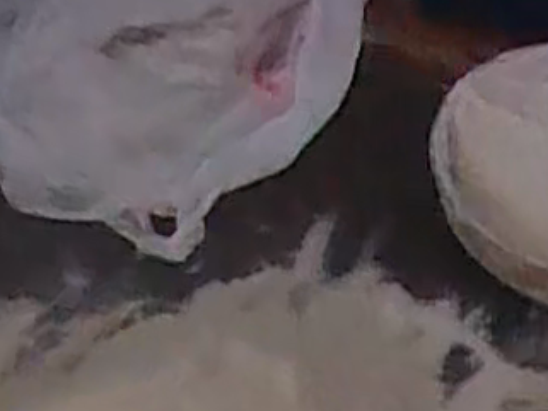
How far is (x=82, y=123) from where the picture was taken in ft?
2.102

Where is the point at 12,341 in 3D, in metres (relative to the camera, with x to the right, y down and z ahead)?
(-0.143, 0.075, 0.609)

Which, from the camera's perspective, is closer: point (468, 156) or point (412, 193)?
point (468, 156)

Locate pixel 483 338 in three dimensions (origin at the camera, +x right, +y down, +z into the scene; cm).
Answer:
(11.7, 7.4, 62.8)

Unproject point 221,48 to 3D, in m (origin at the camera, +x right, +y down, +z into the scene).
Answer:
(-0.035, -0.105, 0.742)

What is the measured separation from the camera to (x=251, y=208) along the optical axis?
0.676m

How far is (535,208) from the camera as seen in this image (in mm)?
613

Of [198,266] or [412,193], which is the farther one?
[412,193]

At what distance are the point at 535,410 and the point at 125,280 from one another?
236 millimetres

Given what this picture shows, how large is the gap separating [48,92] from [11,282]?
11.0cm

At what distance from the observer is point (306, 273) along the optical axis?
647 millimetres

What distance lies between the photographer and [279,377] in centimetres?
56.1

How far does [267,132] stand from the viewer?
0.624 metres

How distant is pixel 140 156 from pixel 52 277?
0.086 meters

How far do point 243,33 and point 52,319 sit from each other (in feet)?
0.791

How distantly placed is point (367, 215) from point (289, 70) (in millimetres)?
108

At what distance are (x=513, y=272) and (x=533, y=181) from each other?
54 mm

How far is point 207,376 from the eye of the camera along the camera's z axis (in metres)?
0.560

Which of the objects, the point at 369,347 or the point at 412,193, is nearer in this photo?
the point at 369,347

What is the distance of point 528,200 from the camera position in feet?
2.018

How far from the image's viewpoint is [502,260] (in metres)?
0.607
